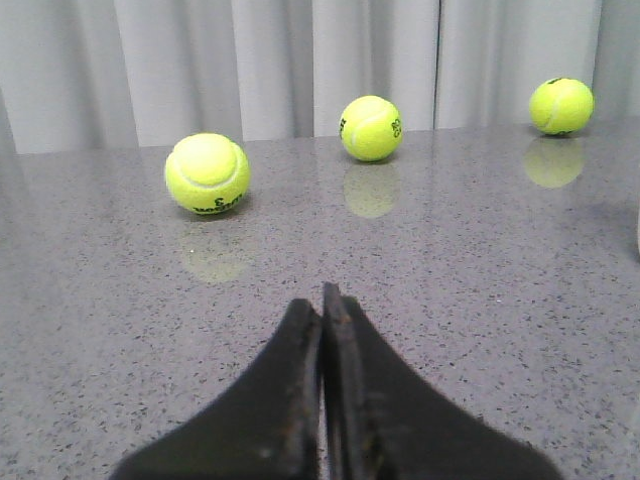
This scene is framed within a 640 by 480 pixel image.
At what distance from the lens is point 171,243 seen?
0.386 meters

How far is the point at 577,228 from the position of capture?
36.0 cm

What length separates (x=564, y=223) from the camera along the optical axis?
37.0cm

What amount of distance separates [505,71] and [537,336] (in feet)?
1.615

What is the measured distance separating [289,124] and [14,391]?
487 mm

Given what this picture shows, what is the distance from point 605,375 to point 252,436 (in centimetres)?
21.6

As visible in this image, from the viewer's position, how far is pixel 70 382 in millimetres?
247

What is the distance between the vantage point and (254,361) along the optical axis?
0.288ft

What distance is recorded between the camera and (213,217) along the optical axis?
428 millimetres

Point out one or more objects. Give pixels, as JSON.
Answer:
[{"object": "can", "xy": [639, 225]}]

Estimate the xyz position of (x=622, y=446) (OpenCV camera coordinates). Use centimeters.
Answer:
(11.5, 7.8, 19.3)

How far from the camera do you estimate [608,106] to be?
67.9 cm

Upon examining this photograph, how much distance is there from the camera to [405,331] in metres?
0.266

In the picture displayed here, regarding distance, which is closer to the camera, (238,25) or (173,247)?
(173,247)

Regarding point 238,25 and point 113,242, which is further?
point 238,25

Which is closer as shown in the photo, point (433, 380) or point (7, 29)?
point (433, 380)

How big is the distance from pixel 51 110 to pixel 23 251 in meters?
0.318

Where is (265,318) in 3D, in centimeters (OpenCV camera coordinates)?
(-3.1, 4.5, 28.5)
